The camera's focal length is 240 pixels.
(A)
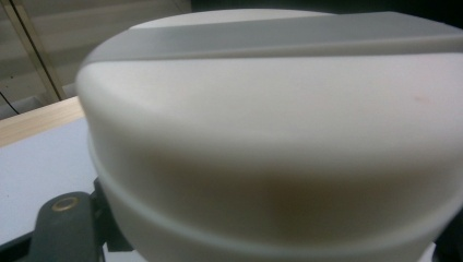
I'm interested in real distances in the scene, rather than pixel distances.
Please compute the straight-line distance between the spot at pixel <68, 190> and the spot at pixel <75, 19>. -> 1275 mm
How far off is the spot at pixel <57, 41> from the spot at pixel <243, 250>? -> 1434 mm
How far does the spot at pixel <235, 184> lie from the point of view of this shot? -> 47 mm
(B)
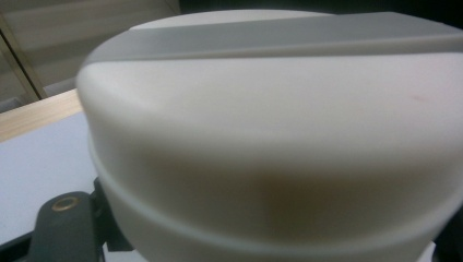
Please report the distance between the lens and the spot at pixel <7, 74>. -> 1024 mm
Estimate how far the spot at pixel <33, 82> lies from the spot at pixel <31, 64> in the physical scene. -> 87 mm
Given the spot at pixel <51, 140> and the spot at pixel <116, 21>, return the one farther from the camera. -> The spot at pixel <116, 21>
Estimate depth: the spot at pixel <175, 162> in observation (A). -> 49 mm
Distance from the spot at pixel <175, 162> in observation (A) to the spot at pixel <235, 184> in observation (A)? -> 13 mm
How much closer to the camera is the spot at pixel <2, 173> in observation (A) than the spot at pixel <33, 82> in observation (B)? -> 896 mm
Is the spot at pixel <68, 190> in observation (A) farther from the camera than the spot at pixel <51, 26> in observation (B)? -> No
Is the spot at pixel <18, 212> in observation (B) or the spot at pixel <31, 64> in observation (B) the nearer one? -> The spot at pixel <18, 212> in observation (B)
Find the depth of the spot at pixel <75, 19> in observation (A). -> 1137 mm
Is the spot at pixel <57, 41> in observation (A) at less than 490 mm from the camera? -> No
